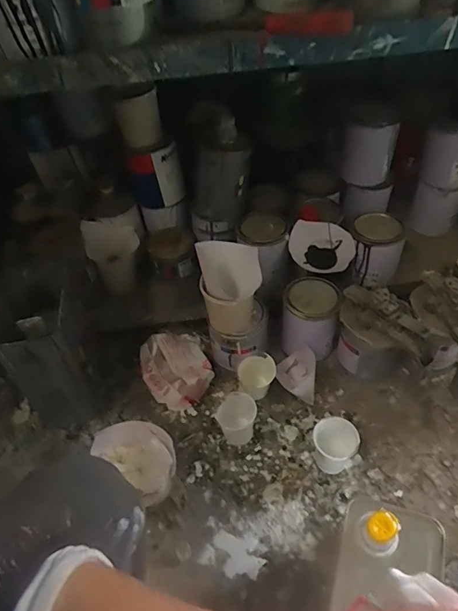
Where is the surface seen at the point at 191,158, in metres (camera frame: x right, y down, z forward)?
(-0.074, -0.289, 0.855)

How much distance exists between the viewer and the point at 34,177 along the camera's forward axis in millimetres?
909

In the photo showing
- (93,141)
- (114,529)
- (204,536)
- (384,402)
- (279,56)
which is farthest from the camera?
(93,141)

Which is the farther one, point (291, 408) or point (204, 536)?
point (291, 408)

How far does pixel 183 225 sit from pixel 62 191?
0.254 meters

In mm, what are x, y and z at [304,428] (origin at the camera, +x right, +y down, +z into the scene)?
(133, 217, 772)

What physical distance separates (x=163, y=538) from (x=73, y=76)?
653 mm

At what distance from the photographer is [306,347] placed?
80.4 cm

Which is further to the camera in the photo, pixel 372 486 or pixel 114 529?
pixel 372 486

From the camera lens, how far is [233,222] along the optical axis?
887mm

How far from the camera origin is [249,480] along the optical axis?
713 mm

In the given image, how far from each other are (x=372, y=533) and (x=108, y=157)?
0.776 meters

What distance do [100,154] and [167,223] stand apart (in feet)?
0.620

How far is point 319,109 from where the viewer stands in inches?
37.34

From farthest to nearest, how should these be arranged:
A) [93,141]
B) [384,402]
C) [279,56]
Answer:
[93,141]
[384,402]
[279,56]

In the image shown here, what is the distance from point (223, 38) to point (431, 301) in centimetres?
51.7

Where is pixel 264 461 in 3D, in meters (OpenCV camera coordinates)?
(0.060, 0.261, 0.731)

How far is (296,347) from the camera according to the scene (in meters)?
0.821

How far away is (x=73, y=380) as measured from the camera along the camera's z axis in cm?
72.0

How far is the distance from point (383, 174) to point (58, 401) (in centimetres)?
75.7

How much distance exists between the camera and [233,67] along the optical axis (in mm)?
540

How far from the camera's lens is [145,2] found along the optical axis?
51.0cm

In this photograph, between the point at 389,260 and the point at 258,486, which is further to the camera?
the point at 389,260
